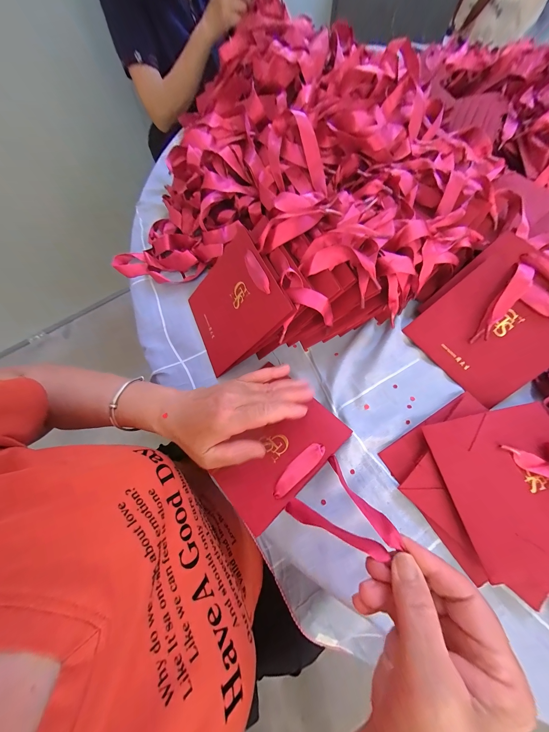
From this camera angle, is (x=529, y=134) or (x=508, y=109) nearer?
(x=529, y=134)

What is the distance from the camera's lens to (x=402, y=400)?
0.306 m

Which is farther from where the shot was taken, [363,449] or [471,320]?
[471,320]

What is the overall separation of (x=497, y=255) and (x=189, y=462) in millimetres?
483

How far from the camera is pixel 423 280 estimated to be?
1.011 feet

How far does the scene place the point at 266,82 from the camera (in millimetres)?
389

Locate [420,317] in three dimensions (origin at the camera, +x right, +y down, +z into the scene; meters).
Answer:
(0.198, -0.066, 0.331)

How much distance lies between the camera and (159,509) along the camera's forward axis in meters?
0.204

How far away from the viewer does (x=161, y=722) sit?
0.145 meters

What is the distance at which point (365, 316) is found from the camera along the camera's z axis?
1.089 feet

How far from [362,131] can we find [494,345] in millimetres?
352

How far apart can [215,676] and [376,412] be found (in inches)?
10.38

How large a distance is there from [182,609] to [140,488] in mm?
96

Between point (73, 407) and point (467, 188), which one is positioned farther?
point (467, 188)

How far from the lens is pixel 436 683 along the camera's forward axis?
0.388ft

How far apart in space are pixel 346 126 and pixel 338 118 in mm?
15

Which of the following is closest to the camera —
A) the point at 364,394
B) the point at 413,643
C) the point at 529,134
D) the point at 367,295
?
the point at 413,643

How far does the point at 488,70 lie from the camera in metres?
0.542

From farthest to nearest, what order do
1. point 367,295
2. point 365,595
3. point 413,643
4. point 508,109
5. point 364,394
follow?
point 508,109 > point 364,394 > point 367,295 > point 365,595 > point 413,643

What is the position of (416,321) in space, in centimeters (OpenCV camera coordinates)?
(19.3, -6.0, 33.3)

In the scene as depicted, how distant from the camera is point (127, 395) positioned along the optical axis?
267mm

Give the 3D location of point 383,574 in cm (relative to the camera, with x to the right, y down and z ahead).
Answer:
(7.2, 13.9, 16.2)

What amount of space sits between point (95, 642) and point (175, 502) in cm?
9.0
